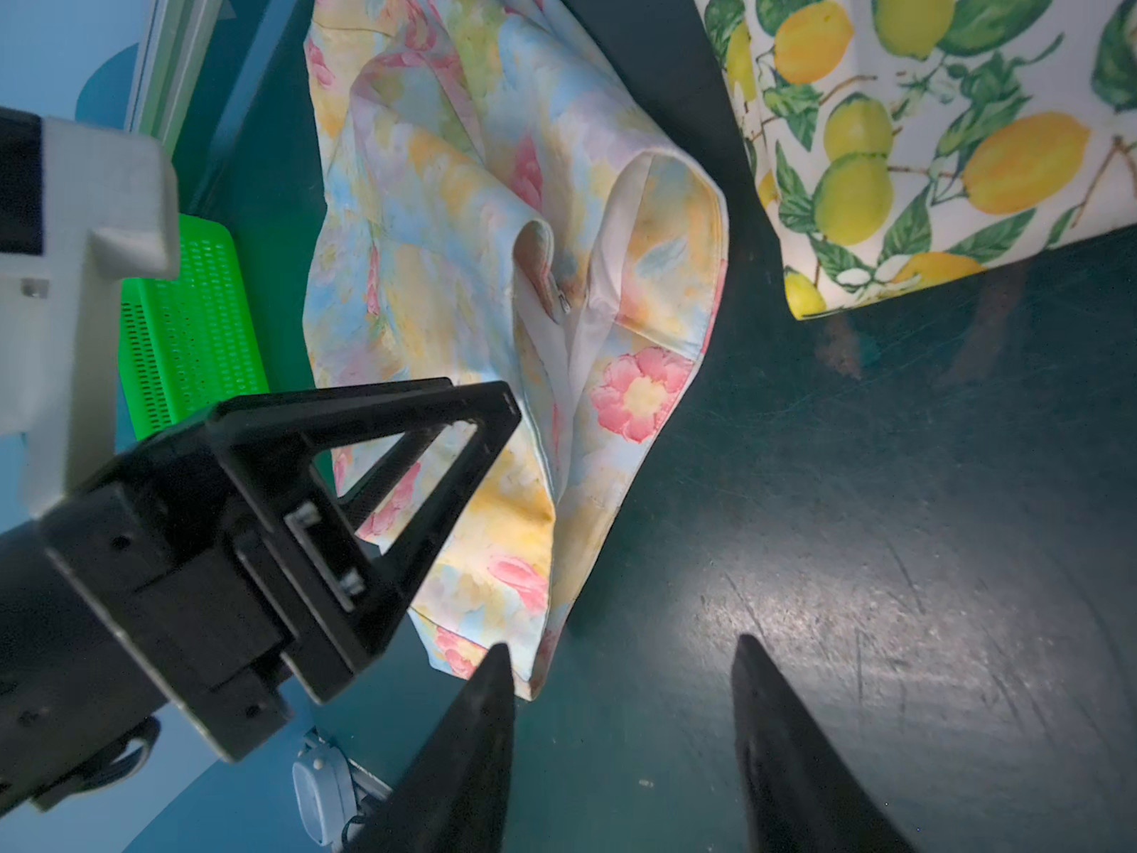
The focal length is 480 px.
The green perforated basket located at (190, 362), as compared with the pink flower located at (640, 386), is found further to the left in the image.
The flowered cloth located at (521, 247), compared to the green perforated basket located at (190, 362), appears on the right side in the image.
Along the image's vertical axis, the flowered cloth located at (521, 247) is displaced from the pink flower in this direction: up.
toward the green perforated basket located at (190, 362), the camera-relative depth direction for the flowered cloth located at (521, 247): farther
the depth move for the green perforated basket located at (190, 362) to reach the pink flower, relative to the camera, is closer
